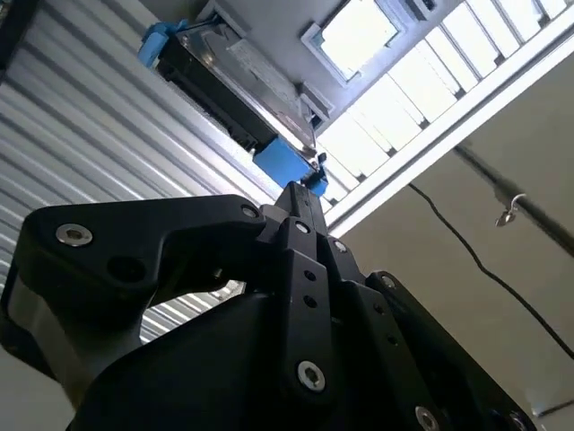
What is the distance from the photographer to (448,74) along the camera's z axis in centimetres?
31.6

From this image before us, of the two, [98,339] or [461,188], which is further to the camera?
[461,188]

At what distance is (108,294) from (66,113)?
0.345 meters

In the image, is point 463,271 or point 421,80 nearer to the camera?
point 421,80

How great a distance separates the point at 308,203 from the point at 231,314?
7.7 cm

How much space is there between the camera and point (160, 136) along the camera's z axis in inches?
13.76

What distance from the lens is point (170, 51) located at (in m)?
0.167

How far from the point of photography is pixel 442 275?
4.414 feet

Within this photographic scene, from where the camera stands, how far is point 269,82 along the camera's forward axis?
241 mm

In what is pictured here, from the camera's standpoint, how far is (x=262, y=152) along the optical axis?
19.0 centimetres

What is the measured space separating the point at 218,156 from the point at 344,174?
13.1 centimetres

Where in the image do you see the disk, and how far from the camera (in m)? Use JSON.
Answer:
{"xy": [235, 83], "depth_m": 0.179}

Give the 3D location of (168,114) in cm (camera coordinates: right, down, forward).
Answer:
(-11.3, -9.6, 33.8)

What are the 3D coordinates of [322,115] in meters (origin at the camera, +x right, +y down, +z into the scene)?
(0.030, -0.083, 0.297)

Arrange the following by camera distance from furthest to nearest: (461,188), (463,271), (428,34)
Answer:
(463,271) → (461,188) → (428,34)

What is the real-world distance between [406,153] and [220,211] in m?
0.296

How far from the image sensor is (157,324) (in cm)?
49.5

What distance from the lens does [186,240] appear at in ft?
0.302
